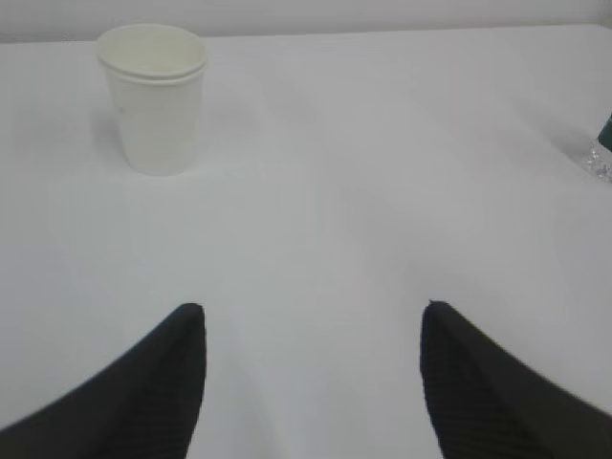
The real-world width of the paper cup is close to six centimetres.
The paper cup lies at roughly thirty-four centimetres from the camera.
The maximum extent of the paper cup is roughly ten centimetres.
